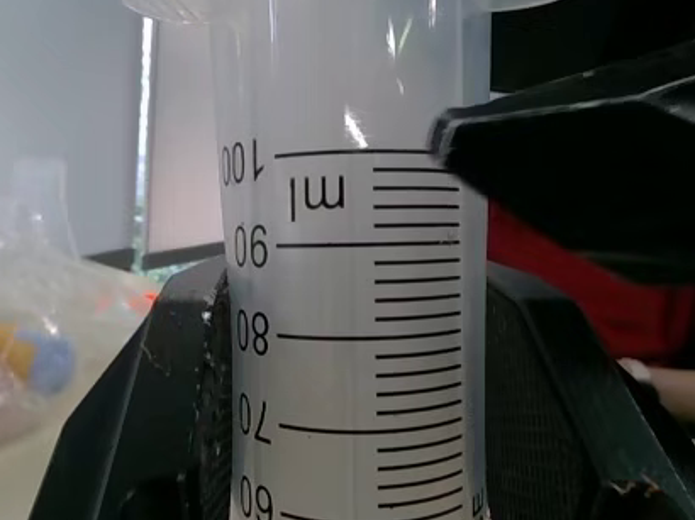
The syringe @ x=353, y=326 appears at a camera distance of 0.08 m.
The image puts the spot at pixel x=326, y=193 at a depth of 0.08 m.
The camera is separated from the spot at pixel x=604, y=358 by 0.07 m.
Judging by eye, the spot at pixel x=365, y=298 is 0.08 m from the camera.
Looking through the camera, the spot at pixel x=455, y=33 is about 0.08 m away.
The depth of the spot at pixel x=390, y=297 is 0.08 m.
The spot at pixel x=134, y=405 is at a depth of 0.07 m.
